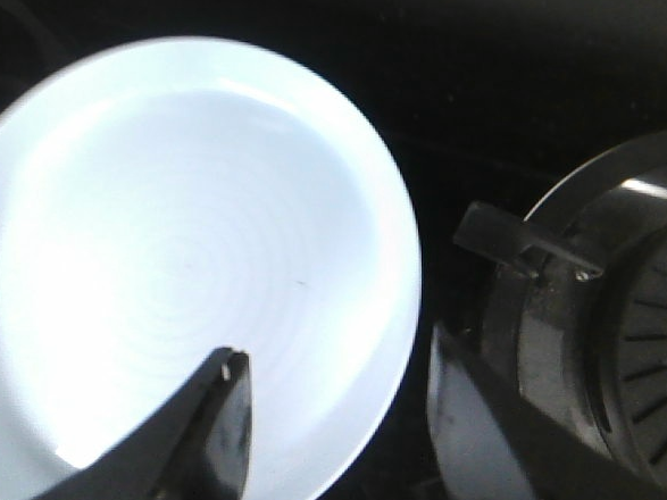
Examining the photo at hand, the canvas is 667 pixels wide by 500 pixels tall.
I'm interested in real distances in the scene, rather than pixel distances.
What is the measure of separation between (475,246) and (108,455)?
0.433ft

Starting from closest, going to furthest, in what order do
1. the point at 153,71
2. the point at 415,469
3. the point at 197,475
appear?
the point at 197,475 < the point at 415,469 < the point at 153,71

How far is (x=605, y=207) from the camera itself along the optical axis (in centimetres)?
19.6

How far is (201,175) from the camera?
0.222 metres

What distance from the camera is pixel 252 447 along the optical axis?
0.336 ft

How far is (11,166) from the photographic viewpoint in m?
0.225

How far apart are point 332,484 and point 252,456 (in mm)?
107

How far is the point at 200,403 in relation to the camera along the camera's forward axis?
88mm

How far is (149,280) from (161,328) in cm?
2.0

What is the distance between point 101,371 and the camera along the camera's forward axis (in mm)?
209

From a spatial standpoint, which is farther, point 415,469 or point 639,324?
point 415,469

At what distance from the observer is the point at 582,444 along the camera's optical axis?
0.250 feet

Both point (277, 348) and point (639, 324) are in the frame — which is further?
point (277, 348)

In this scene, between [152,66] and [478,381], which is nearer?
[478,381]

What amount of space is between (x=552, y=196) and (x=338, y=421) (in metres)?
0.109

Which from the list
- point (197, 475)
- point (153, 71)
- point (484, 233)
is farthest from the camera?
point (153, 71)

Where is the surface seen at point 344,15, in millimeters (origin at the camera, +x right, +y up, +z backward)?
(5, 101, -239)

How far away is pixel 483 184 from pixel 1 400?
7.70 inches

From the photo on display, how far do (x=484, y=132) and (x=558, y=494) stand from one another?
6.99 inches

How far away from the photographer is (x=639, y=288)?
0.565 feet

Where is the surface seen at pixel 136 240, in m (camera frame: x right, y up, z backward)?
(-0.078, 0.004, -0.220)

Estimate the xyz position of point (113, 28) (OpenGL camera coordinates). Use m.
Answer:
(-0.099, 0.100, -0.250)

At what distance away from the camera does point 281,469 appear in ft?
0.622
